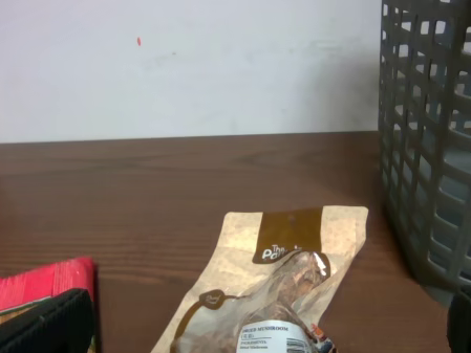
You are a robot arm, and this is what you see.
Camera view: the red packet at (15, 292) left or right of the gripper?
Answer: left
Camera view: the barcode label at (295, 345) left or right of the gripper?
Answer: right
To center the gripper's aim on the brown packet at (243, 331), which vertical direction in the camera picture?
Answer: down
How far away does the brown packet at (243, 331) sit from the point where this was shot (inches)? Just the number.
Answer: 8.8
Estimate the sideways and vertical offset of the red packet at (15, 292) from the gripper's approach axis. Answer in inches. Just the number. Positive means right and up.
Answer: (-7.9, -5.1)
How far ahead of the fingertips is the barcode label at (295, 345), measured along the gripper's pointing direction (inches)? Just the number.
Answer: 2.9
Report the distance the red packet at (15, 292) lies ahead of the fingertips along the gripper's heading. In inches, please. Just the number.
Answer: 5.7
